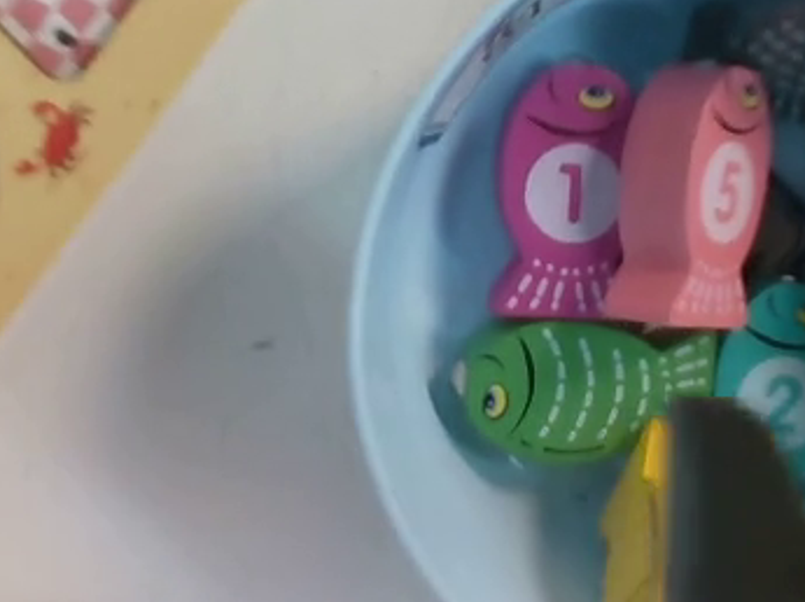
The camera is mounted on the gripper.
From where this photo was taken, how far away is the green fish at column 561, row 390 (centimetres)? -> Roughly 20.7cm from the viewpoint.
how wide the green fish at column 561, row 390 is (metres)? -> Around 0.020m across.
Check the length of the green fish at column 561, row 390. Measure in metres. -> About 0.037m, I think.
